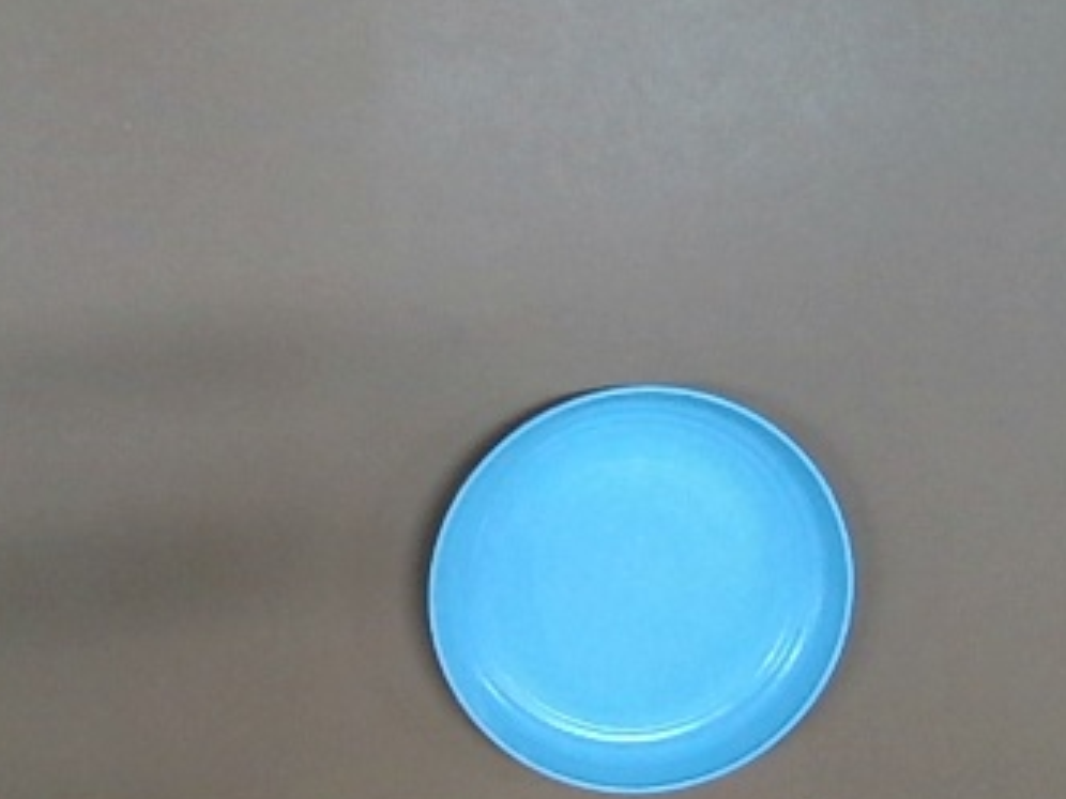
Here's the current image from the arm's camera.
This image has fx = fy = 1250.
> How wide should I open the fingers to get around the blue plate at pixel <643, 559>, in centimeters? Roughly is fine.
20
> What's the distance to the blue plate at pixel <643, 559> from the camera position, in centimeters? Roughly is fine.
59
